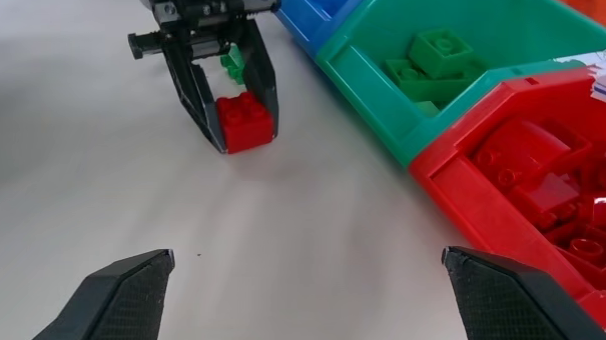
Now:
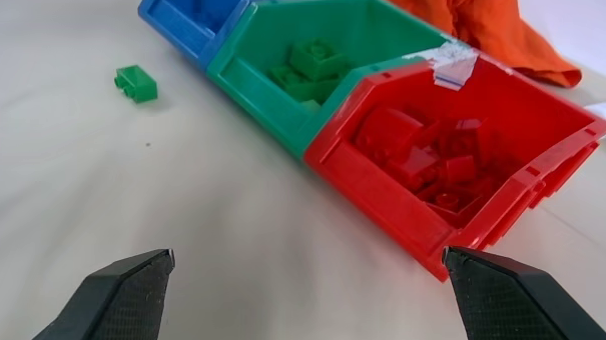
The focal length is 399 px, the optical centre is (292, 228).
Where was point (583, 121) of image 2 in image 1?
out of view
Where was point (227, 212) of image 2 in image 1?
[312, 216]
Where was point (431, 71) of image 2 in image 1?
[590, 80]
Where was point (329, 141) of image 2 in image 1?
[443, 153]
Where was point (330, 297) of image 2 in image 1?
[413, 338]
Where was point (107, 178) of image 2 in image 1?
[195, 161]
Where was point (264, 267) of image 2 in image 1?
[343, 287]
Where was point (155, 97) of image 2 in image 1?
hidden
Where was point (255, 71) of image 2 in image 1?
[369, 62]
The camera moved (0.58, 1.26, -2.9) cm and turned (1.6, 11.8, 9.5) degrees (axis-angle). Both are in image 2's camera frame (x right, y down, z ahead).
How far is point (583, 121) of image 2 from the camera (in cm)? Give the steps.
In image 1: out of view, so can't triangulate
Estimated depth ≈ 29.2 cm
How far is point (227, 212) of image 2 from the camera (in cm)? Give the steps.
In image 1: (312, 216)
Lens distortion: small
With the camera's turn undone = (312, 216) rotated by (-1.6, -11.8, -9.5) degrees = (228, 231)
Parallax in y = 231 − 212 = 19 px
Pixels from centre = 231 − 228 = 3 px
Depth = (focal length × move down − pixels from centre × move ahead) ÷ parallax = (399 × 1.26 − 3 × (-2.9)) ÷ 19 = (502.74 − (-8.7)) ÷ 19 = 511.44 ÷ 19 = 26.9 cm
